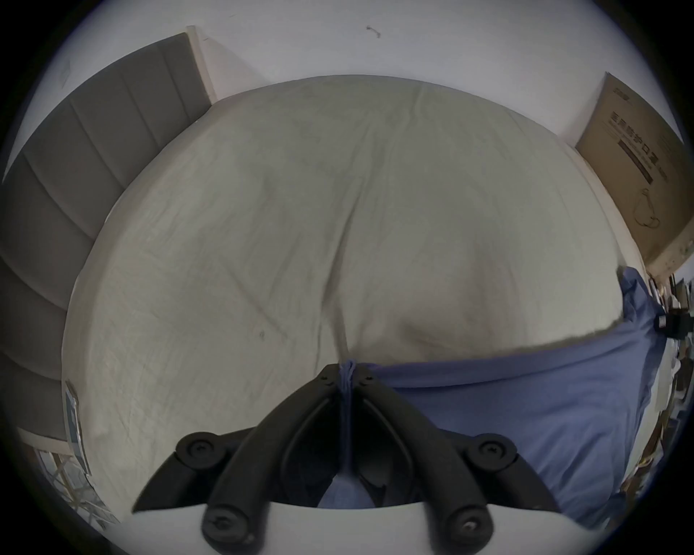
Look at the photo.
Depth estimate for the point at x=331, y=197, please. Measure in inches. Roughly is fine. Write numbers in words. Seven inches
How far is the point at x=232, y=163 from the point at x=331, y=197? Measure in inches. Roughly is fine. Write numbers in words. Six inches
What's the camera depth reading for the point at x=495, y=425? Measure in inches. Roughly is fine. Write numbers in words. Four inches
Which is closer to where the photo was taken from, the point at x=419, y=326 or the point at x=410, y=447? The point at x=410, y=447
